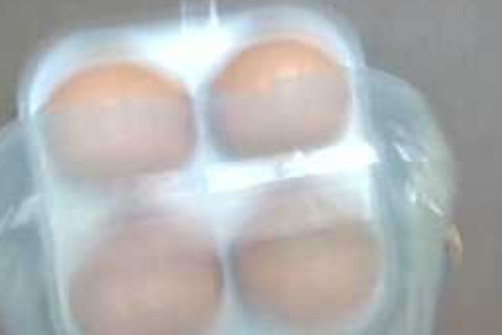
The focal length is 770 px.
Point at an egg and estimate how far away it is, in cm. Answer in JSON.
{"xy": [282, 91], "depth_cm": 21.3}
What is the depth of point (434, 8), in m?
0.271
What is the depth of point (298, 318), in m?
0.216
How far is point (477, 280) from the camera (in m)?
0.271
